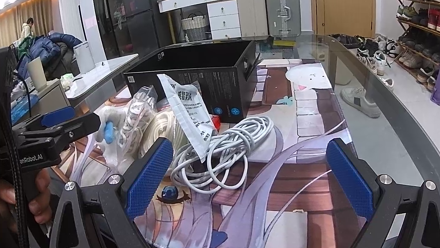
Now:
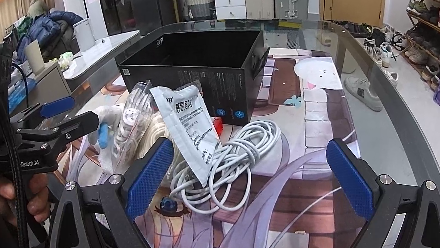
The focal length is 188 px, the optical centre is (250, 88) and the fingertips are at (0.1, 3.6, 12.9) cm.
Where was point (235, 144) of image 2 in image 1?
[232, 132]
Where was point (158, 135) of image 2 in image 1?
[160, 130]
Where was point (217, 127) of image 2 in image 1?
[215, 123]
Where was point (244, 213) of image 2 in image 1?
[242, 195]
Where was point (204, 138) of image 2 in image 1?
[202, 123]
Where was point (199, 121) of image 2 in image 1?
[198, 113]
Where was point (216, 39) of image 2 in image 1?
[211, 48]
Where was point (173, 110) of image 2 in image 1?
[176, 94]
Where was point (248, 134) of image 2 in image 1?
[244, 128]
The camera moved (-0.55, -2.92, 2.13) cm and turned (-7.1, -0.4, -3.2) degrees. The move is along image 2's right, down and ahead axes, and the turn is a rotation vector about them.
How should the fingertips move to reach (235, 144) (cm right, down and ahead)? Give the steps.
Same point in image 1: (232, 132)
Lens distortion: small
Corrected for the turn = (232, 132) rotated by (7.1, 0.4, 3.2) degrees = (232, 107)
Disparity in y = 107 − 144 = -37 px
Pixels from centre = 107 − 88 = 19 px
Depth = (focal length × move down − pixels from centre × move ahead) ÷ disparity = (188 × (-2.92) − 19 × 2.13) ÷ (-37) = (-548.96 − 40.47) ÷ (-37) = -589.43 ÷ (-37) = 15.9 cm
Right of the camera ≈ -1.2 cm
Down from the camera ≈ 4.9 cm
From the fingertips = (right, down, depth) − fingertips = (-1.2, 4.9, 15.9) − (0.1, 3.6, 12.9) = (-1.3, 1.3, 3.0) cm
Between the fingers? no
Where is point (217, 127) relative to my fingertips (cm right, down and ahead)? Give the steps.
Same point in image 1: (215, 123)
Lens distortion: small
Corrected for the turn = (215, 123) rotated by (7.1, 0.4, 3.2) degrees = (216, 97)
Disparity in y = 97 − 127 = -30 px
Pixels from centre = 97 − 88 = 9 px
Depth = (focal length × move down − pixels from centre × move ahead) ÷ disparity = (188 × (-2.92) − 9 × 2.13) ÷ (-30) = (-548.96 − 19.17) ÷ (-30) = -568.13 ÷ (-30) = 18.9 cm
Right of the camera ≈ -3.4 cm
Down from the camera ≈ 4.1 cm
From the fingertips = (right, down, depth) − fingertips = (-3.4, 4.1, 18.9) − (0.1, 3.6, 12.9) = (-3.5, 0.5, 6.0) cm
Between the fingers? no
